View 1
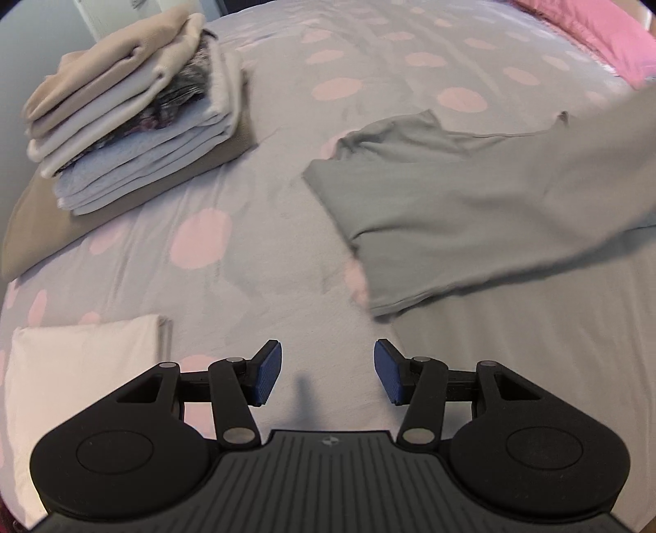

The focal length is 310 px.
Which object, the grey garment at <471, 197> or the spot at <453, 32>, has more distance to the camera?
the spot at <453, 32>
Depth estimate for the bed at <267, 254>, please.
about 25.6 centimetres
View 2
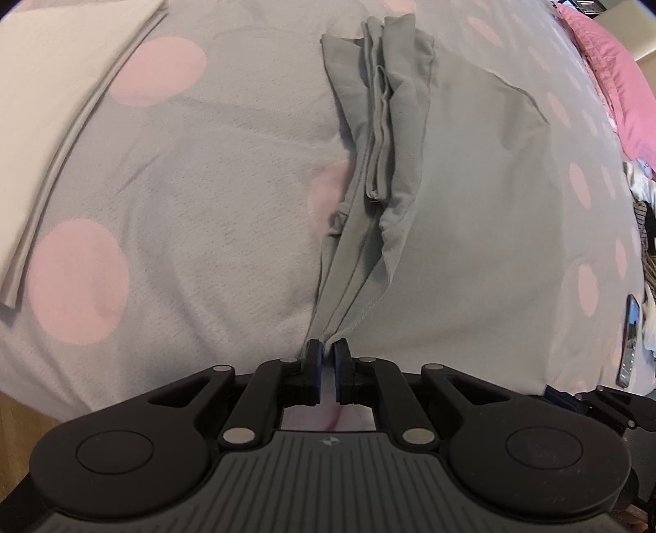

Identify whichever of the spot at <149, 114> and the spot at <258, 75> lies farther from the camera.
the spot at <258, 75>
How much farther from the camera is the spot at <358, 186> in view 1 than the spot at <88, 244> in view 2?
14.2 centimetres
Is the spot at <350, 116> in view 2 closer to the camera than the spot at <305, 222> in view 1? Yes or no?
yes
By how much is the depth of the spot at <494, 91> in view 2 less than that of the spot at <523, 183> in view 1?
3.8 centimetres
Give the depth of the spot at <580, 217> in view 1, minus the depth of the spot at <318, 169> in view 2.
3.7 centimetres
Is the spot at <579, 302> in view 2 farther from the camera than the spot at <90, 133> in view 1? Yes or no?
yes
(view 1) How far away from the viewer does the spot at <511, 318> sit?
about 19.1 centimetres
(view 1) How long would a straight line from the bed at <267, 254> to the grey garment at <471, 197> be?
about 18.1 centimetres
